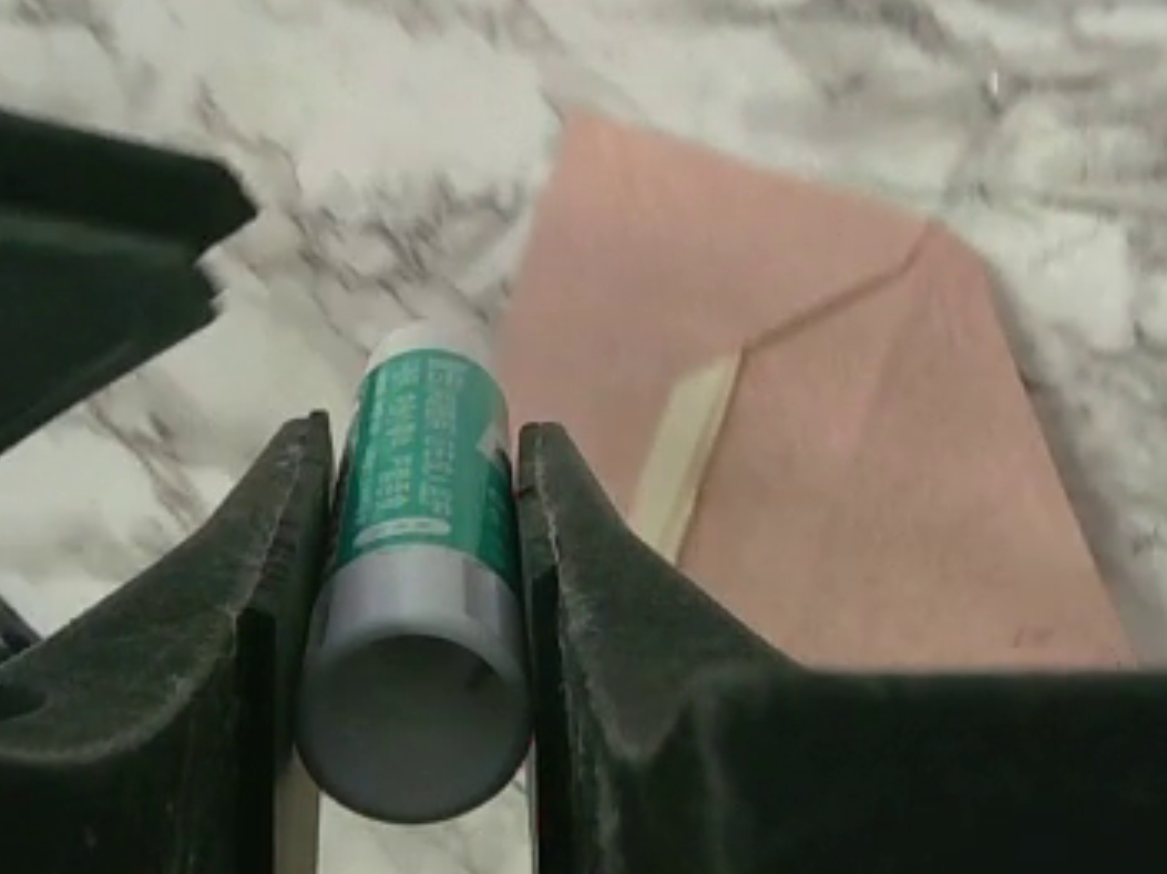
Jaw opening for the glue stick at 410,692?
(A) 3.3 cm
(B) 6.9 cm
(C) 1.6 cm
(C) 1.6 cm
which is nearer, the envelope at 773,360 or the glue stick at 410,692
(A) the envelope
(B) the glue stick
(B) the glue stick
